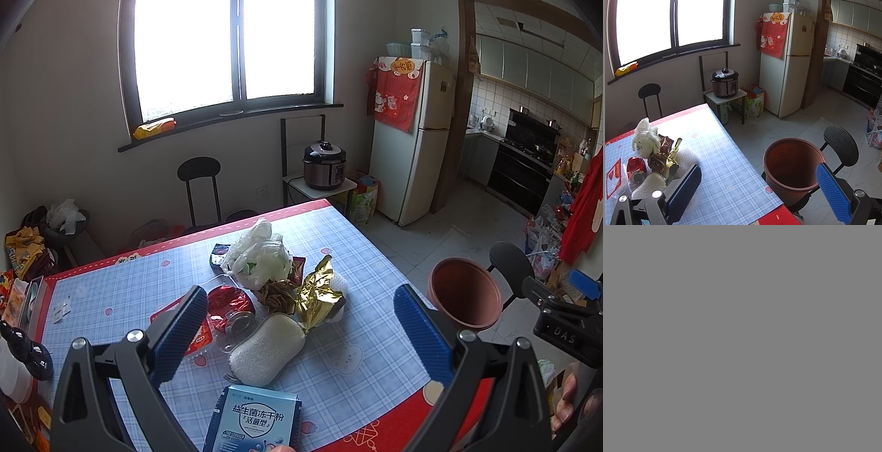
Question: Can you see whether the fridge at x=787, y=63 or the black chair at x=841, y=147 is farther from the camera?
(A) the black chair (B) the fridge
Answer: (B)

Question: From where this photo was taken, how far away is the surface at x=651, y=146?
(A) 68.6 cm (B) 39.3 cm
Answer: (B)

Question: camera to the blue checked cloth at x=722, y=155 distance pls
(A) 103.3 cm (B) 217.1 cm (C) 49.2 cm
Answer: (C)

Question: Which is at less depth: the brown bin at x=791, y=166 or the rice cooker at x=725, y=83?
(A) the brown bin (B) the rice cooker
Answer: (A)

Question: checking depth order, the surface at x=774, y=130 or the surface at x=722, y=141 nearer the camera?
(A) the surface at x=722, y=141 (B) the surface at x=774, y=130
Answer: (A)

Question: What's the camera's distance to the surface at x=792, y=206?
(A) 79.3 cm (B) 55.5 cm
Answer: (B)

